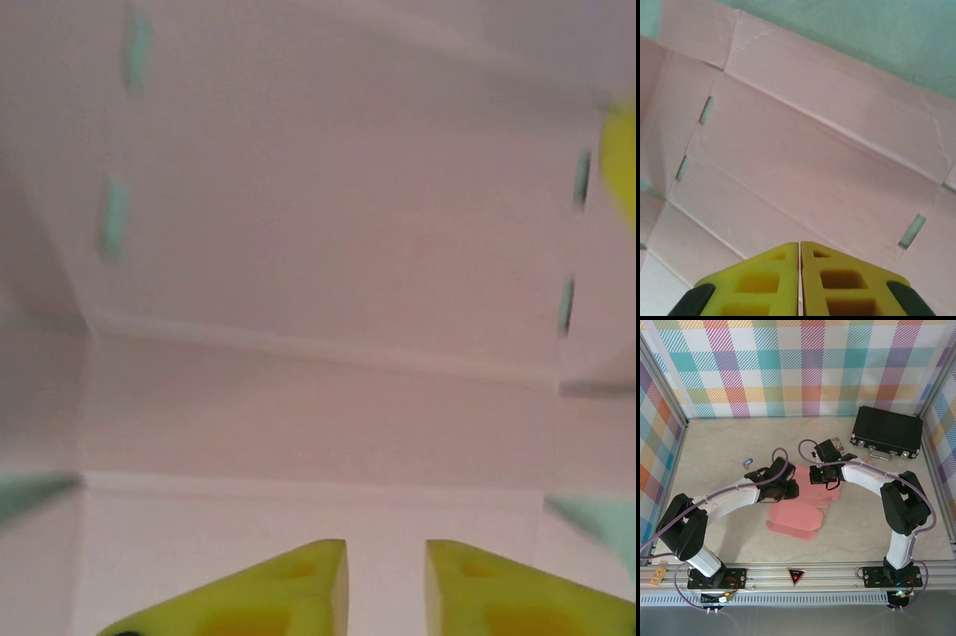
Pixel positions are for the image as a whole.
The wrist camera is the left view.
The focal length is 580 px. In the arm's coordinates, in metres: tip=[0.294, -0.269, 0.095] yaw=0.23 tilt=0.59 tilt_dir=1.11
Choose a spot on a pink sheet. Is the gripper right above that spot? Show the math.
Pink sheet: at (346, 264)
Spot straight below the gripper: (275, 472)
Gap right in the picture ≈ 0.021 m
Gap up in the picture ≈ 0.061 m
Picture right, in the arm's axes = (cos(yaw), sin(yaw)) = (cos(0.23), sin(0.23)) = (0.974, 0.228)
Picture up, in the arm's axes = (-sin(yaw), cos(yaw)) = (-0.228, 0.974)
Move = gap right × picture right + gap up × picture up = 0.021 × (0.974, 0.228) + 0.061 × (-0.228, 0.974) = (0.007, 0.064) m
Goal = tip + move = (0.294, -0.269) + (0.007, 0.064) = (0.301, -0.205) m
Distance to move = √(0.007² + 0.064²) = 0.064 m
Lined up (within 0.02 m)? 0.064 ≥ 0.02, so no
